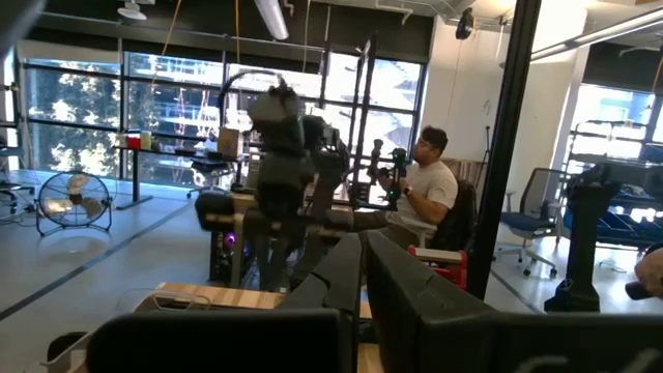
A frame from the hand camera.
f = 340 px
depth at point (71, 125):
4.369m
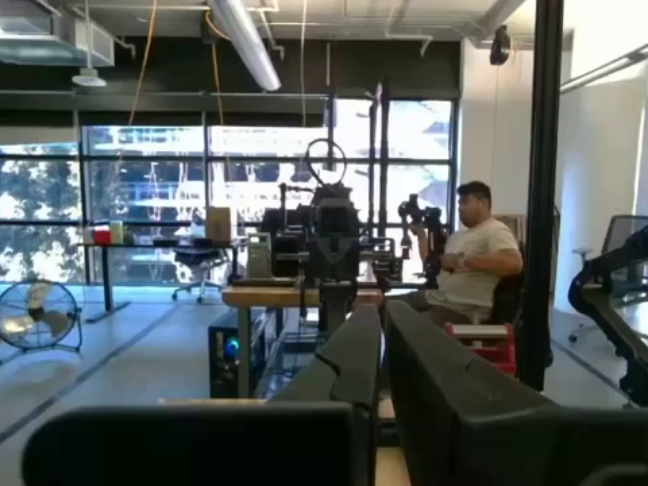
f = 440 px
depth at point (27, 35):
4.032m
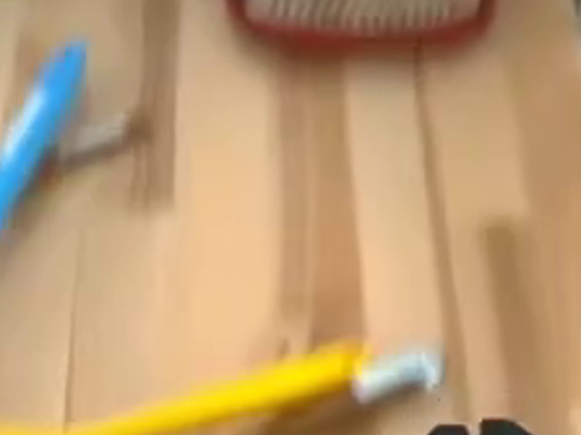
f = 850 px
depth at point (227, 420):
0.356m
